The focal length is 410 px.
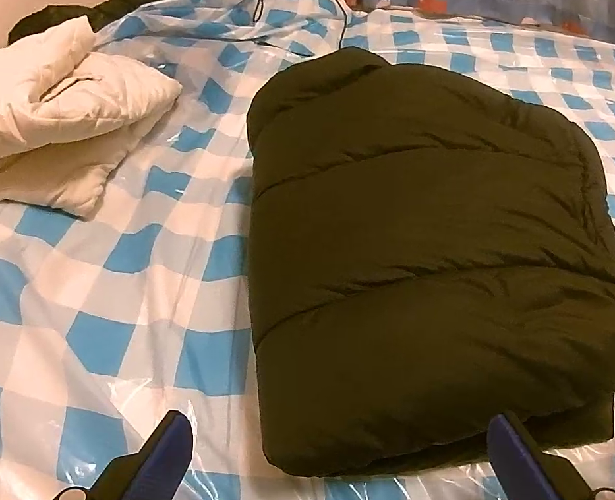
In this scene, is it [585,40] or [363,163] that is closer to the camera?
[363,163]

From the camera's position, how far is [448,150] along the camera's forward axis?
251mm

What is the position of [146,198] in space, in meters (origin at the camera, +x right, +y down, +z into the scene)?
(-0.184, -0.062, 0.440)

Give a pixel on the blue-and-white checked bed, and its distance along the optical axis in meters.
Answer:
(31, 311), 0.276 meters

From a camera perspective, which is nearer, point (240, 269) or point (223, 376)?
point (223, 376)

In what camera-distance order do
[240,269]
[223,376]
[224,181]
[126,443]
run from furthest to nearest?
[224,181] > [240,269] > [223,376] > [126,443]

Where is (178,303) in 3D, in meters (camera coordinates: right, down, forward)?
(-0.110, 0.043, 0.332)

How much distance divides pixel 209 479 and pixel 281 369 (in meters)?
0.110

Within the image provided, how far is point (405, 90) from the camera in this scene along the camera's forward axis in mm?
305

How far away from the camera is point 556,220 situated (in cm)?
21.1

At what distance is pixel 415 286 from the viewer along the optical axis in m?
0.187

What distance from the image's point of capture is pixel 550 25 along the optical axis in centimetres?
98.0

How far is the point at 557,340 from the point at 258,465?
196mm

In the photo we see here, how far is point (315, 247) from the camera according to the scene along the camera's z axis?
0.734 feet

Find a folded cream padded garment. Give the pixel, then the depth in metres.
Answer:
(31, 133), 0.302 metres

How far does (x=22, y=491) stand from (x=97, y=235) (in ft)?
0.855

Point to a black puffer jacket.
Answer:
[426, 251]

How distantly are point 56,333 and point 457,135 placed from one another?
13.10 inches

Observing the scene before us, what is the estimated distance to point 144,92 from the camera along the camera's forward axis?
0.465 metres

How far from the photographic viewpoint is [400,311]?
0.182 m
